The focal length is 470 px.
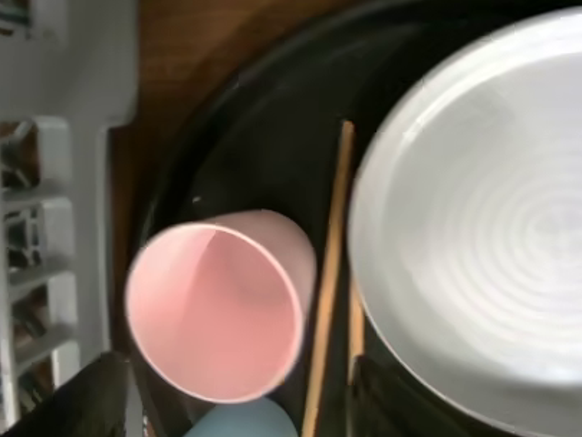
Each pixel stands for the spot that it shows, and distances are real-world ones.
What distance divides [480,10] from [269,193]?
0.131 metres

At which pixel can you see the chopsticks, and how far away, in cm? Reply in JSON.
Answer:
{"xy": [329, 279], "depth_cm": 25.6}

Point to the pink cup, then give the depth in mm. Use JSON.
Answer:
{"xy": [217, 305], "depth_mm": 245}

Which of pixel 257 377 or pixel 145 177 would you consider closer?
pixel 257 377

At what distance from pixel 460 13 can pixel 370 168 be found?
0.260 ft

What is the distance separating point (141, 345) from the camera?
197 millimetres

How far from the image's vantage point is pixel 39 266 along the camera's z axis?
224 mm

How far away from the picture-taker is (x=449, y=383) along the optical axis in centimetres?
24.5

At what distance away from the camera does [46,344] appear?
0.228 meters

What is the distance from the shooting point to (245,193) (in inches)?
10.31

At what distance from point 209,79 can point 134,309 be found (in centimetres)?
13.4

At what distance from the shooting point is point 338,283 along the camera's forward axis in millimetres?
259

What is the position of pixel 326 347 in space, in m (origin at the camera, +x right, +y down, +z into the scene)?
(0.019, 0.072, 0.268)

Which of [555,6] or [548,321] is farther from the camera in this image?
[548,321]

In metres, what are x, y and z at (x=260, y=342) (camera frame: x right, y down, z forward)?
(-0.015, 0.060, 0.226)

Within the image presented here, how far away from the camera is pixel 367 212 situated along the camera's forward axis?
23.7cm

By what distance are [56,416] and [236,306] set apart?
18.9 centimetres

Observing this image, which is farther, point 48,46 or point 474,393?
point 474,393

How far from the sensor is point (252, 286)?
263 millimetres
